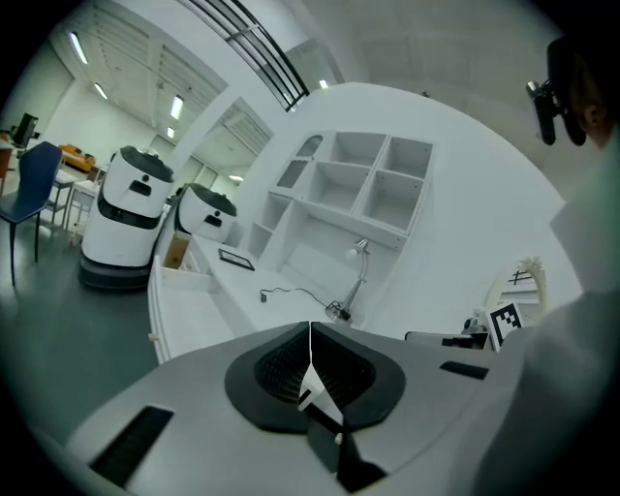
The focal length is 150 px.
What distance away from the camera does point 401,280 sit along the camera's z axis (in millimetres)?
731

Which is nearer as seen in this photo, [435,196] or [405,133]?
[435,196]

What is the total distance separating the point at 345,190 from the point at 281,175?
1.617 ft

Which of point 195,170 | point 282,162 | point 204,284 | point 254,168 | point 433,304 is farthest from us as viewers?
point 195,170

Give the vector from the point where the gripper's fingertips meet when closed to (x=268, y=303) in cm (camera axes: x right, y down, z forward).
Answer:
(-16.8, 15.8, 42.5)

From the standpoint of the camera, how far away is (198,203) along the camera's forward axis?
100.5cm

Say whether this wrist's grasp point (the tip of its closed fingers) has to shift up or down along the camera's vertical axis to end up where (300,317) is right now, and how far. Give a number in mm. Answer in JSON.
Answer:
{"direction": "down", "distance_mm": 222}

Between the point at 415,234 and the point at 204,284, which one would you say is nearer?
the point at 204,284

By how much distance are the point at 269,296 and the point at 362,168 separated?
0.83 meters

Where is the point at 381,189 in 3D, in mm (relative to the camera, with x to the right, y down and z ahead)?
(443, -375, 827)

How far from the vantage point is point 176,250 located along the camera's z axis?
77.2cm

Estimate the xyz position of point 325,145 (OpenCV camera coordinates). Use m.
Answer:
(0.106, -0.752, 0.931)

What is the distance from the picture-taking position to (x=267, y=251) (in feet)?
3.05

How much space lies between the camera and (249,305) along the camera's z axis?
1.464 feet

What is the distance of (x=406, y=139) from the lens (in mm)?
654

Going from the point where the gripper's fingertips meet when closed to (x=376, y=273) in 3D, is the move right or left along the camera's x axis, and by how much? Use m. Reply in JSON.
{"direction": "right", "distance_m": 0.377}

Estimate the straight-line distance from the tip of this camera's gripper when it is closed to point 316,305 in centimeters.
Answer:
71.5

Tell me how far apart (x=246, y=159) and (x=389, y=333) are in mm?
4399

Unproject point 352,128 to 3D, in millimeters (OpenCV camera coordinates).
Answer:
(416, -1206, 1185)

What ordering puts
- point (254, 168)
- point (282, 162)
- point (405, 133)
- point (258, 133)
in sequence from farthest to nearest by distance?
1. point (258, 133)
2. point (254, 168)
3. point (282, 162)
4. point (405, 133)

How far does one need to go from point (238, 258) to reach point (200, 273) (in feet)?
1.02

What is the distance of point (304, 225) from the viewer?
1.10 meters

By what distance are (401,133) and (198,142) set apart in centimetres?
212.6

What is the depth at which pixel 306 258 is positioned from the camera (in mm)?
1036

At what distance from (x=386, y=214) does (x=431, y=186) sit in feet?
1.27

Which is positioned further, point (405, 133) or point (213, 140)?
point (213, 140)

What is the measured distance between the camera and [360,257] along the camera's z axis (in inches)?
34.41
